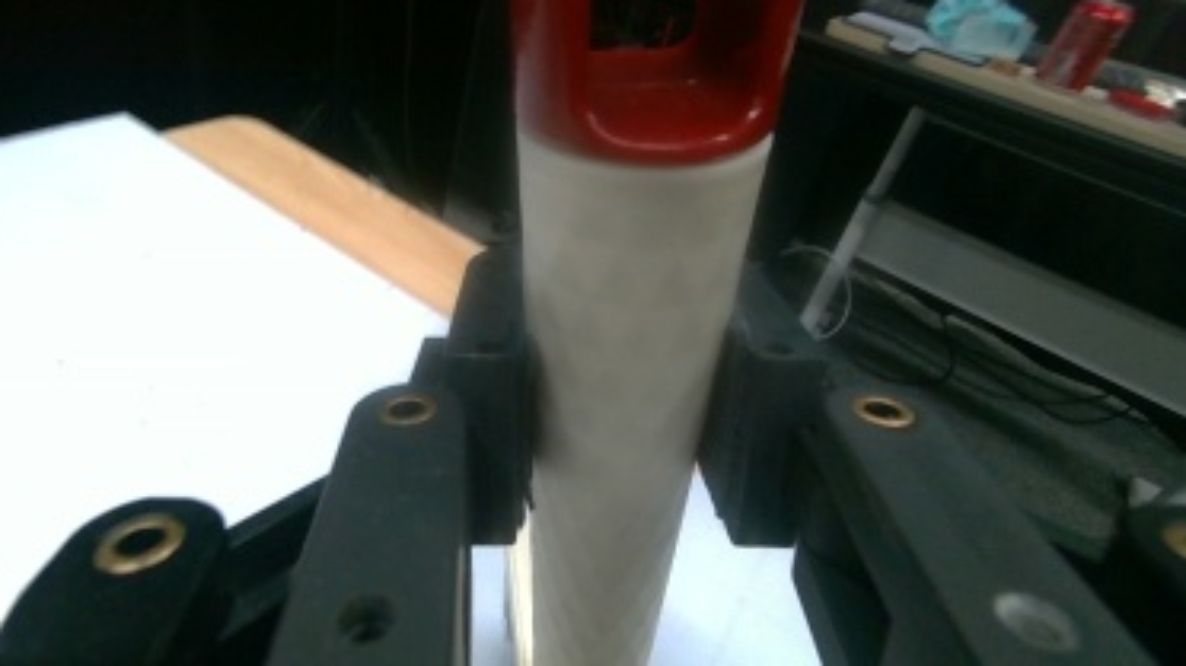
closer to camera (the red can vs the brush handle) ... brush handle
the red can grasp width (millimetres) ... 66
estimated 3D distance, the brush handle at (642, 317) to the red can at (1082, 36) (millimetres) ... 1093
